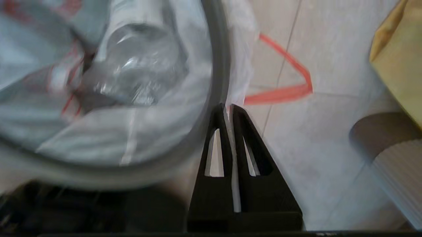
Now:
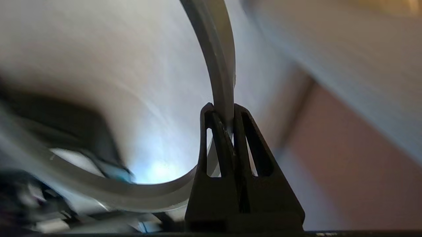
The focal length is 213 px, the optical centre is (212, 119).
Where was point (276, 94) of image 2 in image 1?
[367, 223]
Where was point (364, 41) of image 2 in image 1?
out of view
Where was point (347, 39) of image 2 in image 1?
out of view
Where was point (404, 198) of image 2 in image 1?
out of view
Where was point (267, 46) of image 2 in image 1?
[368, 177]
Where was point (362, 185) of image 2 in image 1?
out of view
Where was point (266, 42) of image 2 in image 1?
[369, 174]
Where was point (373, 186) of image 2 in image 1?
out of view
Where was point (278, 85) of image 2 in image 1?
[372, 214]
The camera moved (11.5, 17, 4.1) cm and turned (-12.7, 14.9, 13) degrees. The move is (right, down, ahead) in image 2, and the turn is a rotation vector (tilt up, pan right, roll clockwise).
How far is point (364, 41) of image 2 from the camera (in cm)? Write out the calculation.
Same point in image 1: out of view, so can't triangulate
Depth by eye ≈ 26.6 cm
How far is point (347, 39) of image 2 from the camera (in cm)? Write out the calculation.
Same point in image 1: out of view, so can't triangulate
Depth by eye ≈ 28.4 cm
